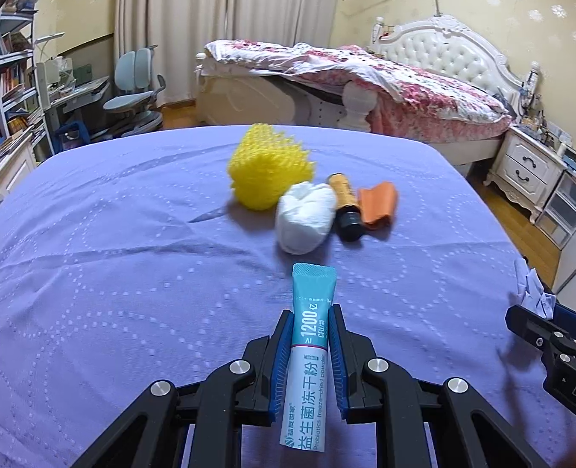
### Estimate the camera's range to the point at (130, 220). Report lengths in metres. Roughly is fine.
0.21 metres

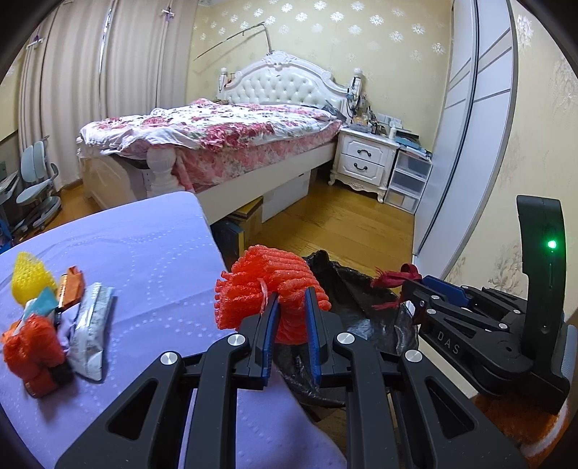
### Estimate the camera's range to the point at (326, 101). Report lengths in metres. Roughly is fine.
1.87 metres

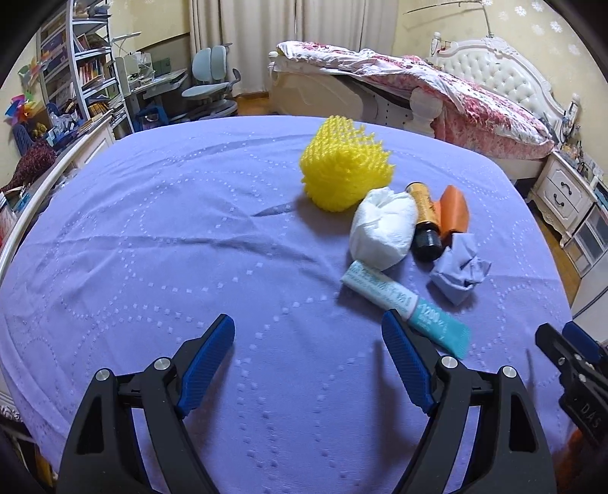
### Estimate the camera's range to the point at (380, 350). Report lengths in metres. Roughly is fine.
0.12 metres

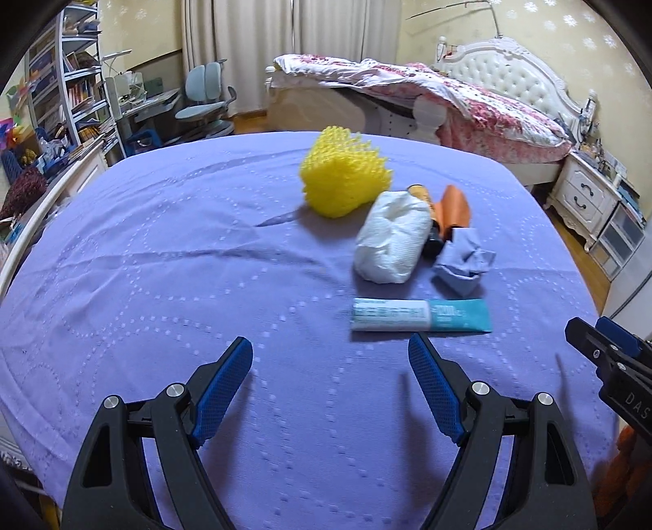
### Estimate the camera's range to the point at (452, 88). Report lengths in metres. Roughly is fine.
0.69 metres

